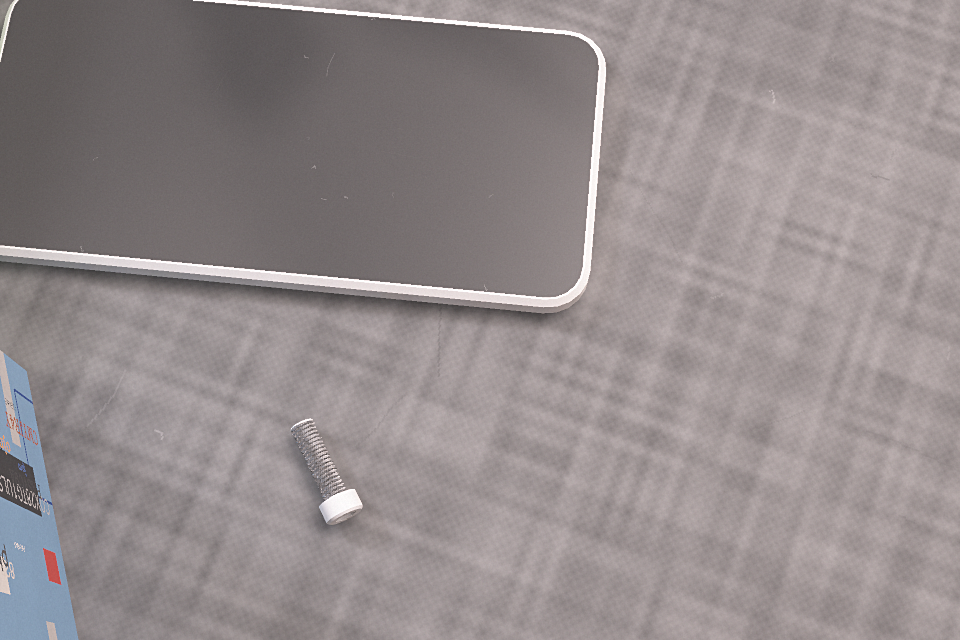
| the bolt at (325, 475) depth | 312 mm |
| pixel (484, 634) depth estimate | 309 mm |
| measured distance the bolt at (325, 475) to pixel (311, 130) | 87 mm |
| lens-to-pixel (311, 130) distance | 336 mm |
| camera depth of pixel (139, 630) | 308 mm |
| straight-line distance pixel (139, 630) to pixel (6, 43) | 153 mm |
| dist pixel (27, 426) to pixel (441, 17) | 148 mm |
